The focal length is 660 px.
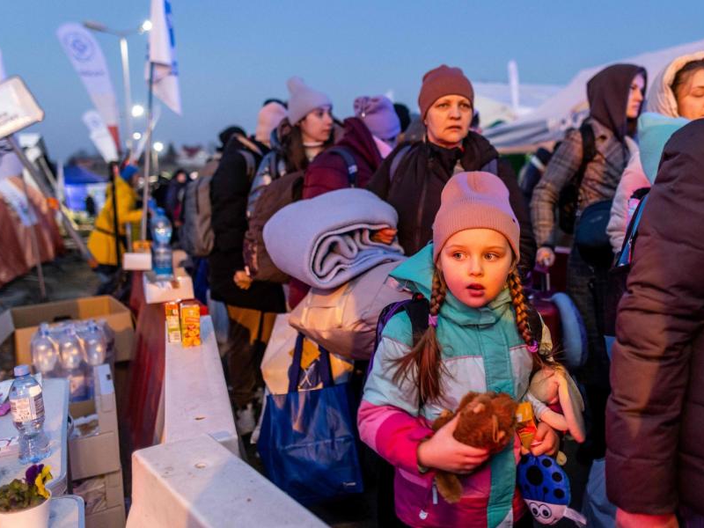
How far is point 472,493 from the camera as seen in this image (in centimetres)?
217

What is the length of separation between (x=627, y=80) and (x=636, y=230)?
10.6 ft

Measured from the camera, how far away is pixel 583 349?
3174mm

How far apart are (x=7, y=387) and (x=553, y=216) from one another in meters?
3.78

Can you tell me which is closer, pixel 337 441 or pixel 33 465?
pixel 33 465

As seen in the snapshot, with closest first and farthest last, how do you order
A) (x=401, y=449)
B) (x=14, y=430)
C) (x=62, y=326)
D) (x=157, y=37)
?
(x=401, y=449)
(x=14, y=430)
(x=62, y=326)
(x=157, y=37)

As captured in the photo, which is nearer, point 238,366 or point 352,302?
point 352,302

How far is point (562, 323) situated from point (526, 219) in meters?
0.57

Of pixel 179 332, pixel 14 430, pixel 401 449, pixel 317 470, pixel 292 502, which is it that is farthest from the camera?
pixel 179 332

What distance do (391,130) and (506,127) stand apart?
33.4 ft

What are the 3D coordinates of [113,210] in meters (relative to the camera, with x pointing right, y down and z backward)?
(-3.65, -0.82, -9.98)

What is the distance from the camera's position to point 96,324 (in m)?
5.49

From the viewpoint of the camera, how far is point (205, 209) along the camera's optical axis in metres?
6.44

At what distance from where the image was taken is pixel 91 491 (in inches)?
134

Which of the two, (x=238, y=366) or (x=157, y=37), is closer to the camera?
(x=238, y=366)

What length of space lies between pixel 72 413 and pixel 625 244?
10.7ft

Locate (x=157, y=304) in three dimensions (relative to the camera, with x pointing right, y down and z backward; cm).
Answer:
(-155, 32, -520)

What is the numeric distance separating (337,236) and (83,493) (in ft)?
6.12

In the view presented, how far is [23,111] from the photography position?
21.7ft

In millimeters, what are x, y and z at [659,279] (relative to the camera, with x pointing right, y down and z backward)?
(756, 38, -1626)

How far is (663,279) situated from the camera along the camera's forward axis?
1620mm

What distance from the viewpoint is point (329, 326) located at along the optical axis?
3219mm

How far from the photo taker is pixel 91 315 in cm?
658
